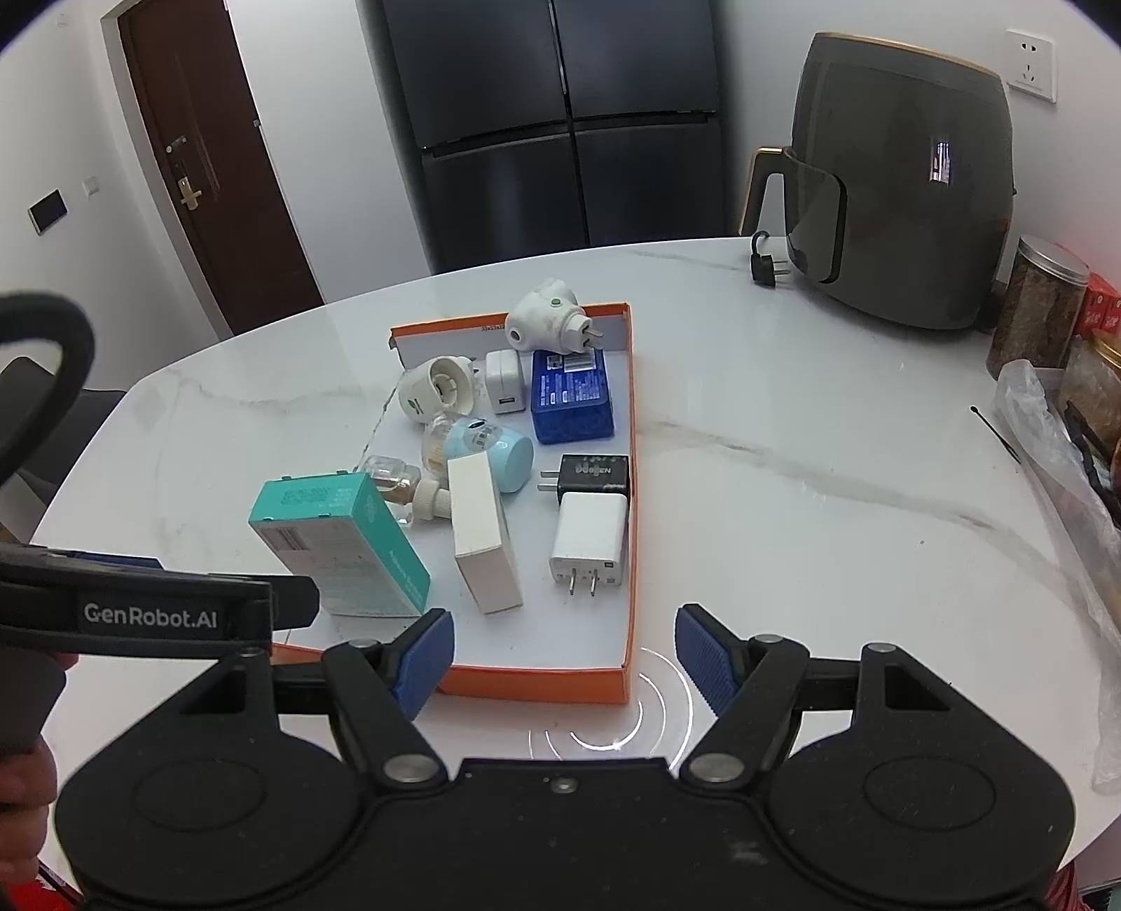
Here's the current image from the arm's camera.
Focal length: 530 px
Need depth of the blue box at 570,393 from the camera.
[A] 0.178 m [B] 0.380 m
B
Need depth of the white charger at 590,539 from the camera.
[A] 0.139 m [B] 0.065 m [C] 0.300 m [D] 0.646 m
C
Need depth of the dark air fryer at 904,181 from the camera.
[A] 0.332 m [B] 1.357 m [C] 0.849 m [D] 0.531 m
A
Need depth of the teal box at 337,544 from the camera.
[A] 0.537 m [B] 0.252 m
B
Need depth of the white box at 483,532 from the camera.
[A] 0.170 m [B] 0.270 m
B
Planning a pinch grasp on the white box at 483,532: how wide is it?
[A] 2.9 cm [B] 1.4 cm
A
